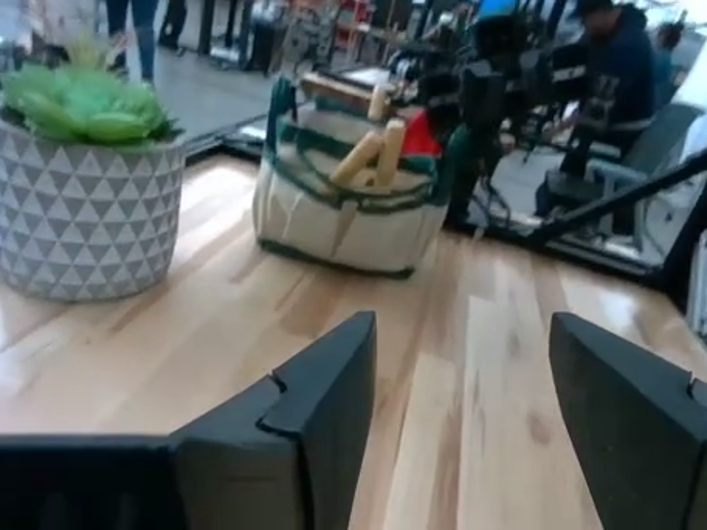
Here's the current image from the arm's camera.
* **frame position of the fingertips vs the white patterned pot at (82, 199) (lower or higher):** Lower.
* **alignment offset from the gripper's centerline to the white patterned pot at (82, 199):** Left 0.247 metres; down 0.027 metres.
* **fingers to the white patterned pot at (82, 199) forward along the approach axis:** 0.244 metres.
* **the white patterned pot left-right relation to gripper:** Left.
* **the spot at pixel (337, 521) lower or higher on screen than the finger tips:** Lower.
